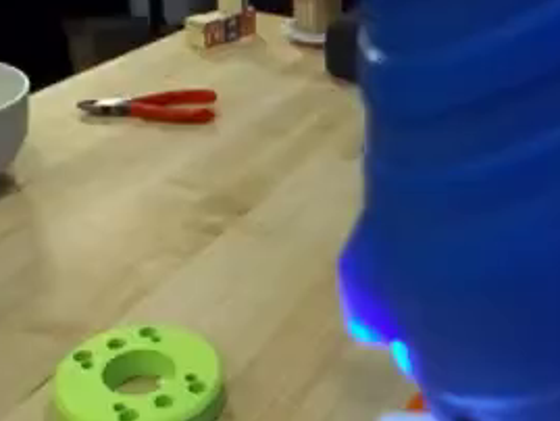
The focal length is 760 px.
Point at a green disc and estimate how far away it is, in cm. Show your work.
Pixel: (136, 382)
Edges: (55, 390), (221, 390)
Size in the image = 221 - 55 = 166 px
Actual size ≈ 8.5 cm
Distance from the camera = focal length · actual size / size in the image = 760 · 8.5 / 166 = 38.9 cm
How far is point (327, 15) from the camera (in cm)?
94.1
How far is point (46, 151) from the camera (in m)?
0.672
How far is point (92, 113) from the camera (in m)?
0.744
